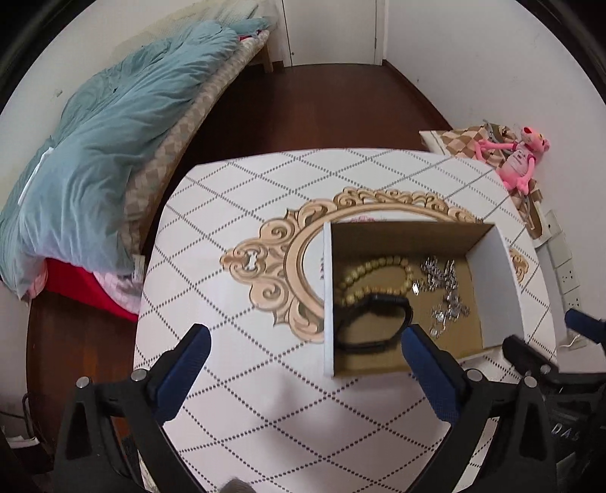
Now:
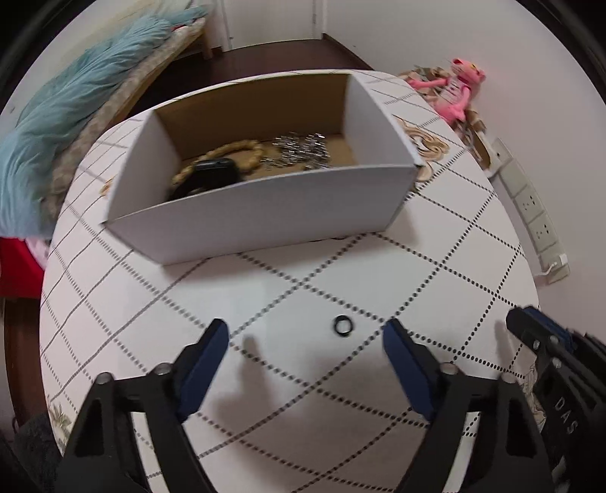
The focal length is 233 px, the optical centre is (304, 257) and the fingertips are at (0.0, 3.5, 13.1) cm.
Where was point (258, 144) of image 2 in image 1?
[408, 265]
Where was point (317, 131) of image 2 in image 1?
[450, 257]
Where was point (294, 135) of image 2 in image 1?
[434, 259]
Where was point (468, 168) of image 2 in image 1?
[537, 286]
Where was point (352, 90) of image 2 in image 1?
[490, 239]
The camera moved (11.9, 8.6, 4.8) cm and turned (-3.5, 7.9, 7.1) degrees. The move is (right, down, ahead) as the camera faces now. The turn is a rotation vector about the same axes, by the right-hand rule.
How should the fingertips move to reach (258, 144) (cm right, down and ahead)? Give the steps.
In image 1: (408, 265)
Lens distortion: too large to triangulate
Estimated depth ≈ 19.3 cm
Right of the camera ≈ -4.3 cm
Down from the camera ≈ -10.4 cm
From the fingertips = (right, down, depth) - fingertips = (-4.3, -10.4, 19.3) - (0.0, 3.5, 13.1) = (-4.3, -13.9, 6.2) cm
If I closed now, would that point be between the fingertips? no
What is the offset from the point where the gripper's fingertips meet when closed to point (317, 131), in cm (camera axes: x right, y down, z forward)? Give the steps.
In image 1: (450, 257)
Lens distortion: too large to triangulate
Estimated depth ≈ 19.9 cm
Right of the camera ≈ 1.2 cm
Down from the camera ≈ -12.0 cm
From the fingertips = (right, down, depth) - fingertips = (1.2, -12.0, 19.9) - (0.0, 3.5, 13.1) = (1.2, -15.5, 6.8) cm
If I closed now, would that point be between the fingertips? no
